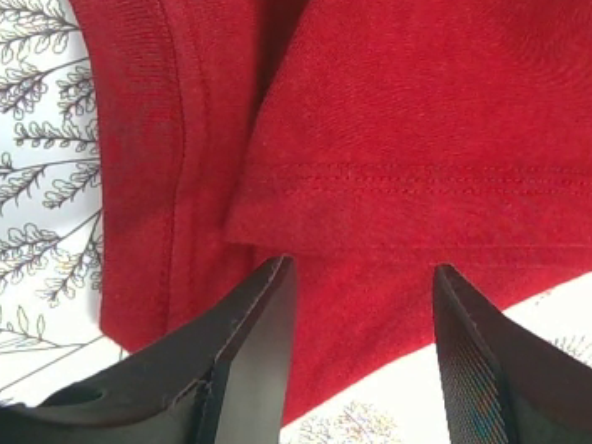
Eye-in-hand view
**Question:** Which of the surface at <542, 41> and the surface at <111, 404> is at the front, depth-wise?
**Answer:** surface at <111, 404>

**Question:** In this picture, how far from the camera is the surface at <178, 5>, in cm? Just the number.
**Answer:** 14.8

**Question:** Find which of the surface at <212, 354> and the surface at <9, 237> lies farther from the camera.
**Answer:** surface at <9, 237>

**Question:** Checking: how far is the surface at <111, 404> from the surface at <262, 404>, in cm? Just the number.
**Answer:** 4.2

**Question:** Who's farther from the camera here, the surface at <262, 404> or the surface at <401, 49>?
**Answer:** surface at <401, 49>

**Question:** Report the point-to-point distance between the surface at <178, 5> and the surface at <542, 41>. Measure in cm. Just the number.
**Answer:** 10.2

